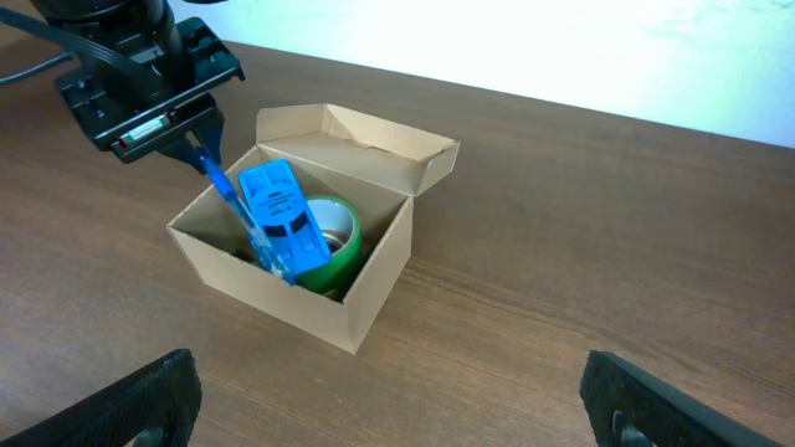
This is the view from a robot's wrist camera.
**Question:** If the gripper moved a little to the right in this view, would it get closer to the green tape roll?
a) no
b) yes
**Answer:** a)

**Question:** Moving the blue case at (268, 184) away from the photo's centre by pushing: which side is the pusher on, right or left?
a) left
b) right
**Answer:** b)

